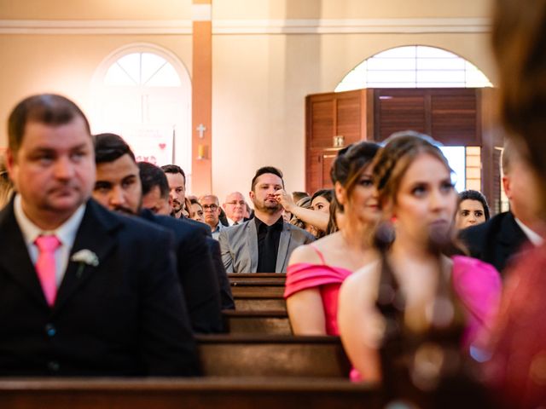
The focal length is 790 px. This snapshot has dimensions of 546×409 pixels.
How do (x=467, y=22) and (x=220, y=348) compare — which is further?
(x=467, y=22)

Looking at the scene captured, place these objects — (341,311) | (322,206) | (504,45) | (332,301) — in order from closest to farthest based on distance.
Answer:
(504,45) → (341,311) → (332,301) → (322,206)

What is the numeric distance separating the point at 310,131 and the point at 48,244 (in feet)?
37.3

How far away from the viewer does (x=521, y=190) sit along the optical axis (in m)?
3.35

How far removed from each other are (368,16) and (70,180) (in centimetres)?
1202

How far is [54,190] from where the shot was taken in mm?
2461

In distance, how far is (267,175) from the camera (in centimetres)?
705

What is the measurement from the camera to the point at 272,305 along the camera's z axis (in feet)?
15.1

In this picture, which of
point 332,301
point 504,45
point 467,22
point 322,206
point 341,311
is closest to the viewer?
point 504,45

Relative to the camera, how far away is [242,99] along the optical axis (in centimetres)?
1398

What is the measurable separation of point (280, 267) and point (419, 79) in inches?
308

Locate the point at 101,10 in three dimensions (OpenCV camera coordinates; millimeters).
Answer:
(-3038, -3430, 13969)

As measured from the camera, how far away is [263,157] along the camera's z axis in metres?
14.0

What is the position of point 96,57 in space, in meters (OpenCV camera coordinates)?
(-3.11, -2.60, 13.95)

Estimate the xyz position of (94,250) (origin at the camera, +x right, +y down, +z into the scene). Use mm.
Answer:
(-554, 144, 2449)

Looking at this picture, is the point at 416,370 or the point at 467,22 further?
the point at 467,22

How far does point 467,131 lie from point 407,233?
10788mm

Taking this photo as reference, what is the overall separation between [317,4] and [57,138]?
11959 millimetres

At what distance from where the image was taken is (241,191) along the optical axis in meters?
13.9

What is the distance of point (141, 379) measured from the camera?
1.70 meters

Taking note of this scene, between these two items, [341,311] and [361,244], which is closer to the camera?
[341,311]

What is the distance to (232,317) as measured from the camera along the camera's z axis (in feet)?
12.8

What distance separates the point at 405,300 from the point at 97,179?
2.52 metres
